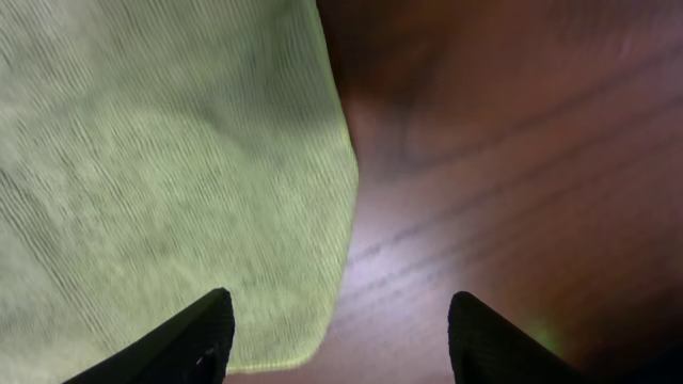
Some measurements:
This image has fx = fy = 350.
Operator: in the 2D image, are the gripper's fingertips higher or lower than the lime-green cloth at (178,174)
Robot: In the 2D image, the gripper's fingertips appear lower than the lime-green cloth at (178,174).
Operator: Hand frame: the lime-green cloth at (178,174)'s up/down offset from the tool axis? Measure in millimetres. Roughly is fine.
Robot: Around 14 millimeters up, I think.
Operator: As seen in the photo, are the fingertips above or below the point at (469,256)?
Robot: The fingertips appear below the point at (469,256) in the photo.
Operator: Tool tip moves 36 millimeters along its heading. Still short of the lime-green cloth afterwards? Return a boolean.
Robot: True
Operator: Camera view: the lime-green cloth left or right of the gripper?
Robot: Easy: left.
